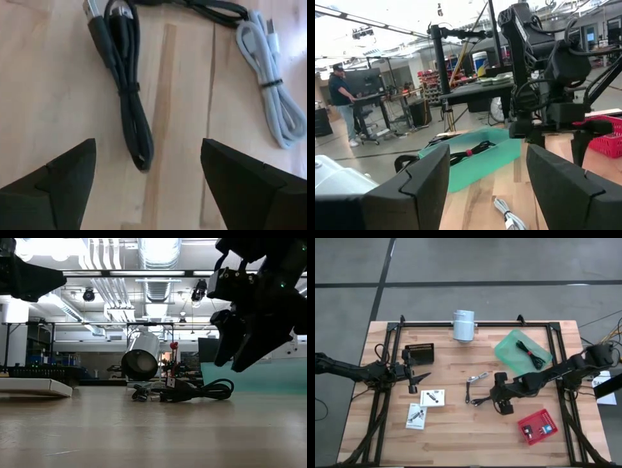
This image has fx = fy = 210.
<question>Depth estimate for the spot at pixel 237,134, please. (in millimeters) Just the number.</question>
<answer>172</answer>
<question>Between the spot at pixel 239,159 and the spot at pixel 186,195, which is further from where the shot was taken?</question>
<answer>spot at pixel 186,195</answer>
<question>Range to the spot at pixel 43,146 in millimeters? Just the number.</question>
<answer>134</answer>
